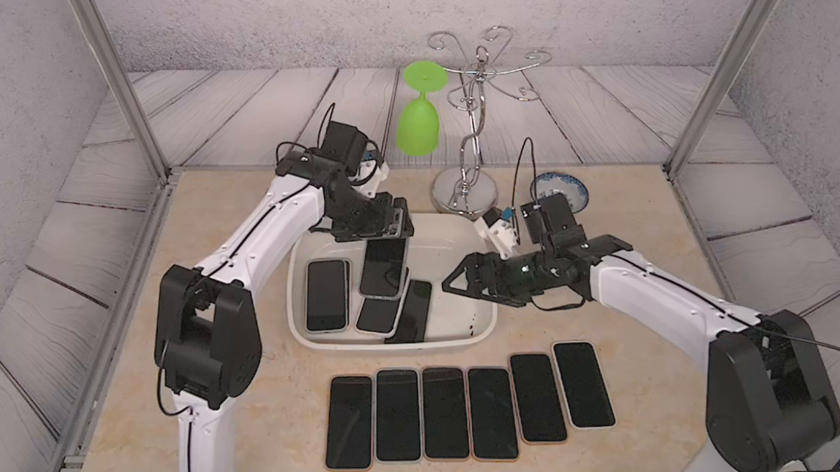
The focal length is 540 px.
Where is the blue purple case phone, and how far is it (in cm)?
(585, 388), 90.1 cm
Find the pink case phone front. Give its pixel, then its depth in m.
(489, 431), 0.849 m
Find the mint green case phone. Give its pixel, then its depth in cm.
(329, 291), 98.3 cm
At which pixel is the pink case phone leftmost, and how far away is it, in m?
(407, 328), 0.959 m
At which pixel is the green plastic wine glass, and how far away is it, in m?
(417, 133), 0.994 m
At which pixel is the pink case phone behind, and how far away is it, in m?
(442, 394), 0.887 m
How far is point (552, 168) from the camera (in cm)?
124.6
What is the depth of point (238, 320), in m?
0.51
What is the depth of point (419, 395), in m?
0.89
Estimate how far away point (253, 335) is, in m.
0.56
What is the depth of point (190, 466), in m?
0.60
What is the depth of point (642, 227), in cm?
112.6
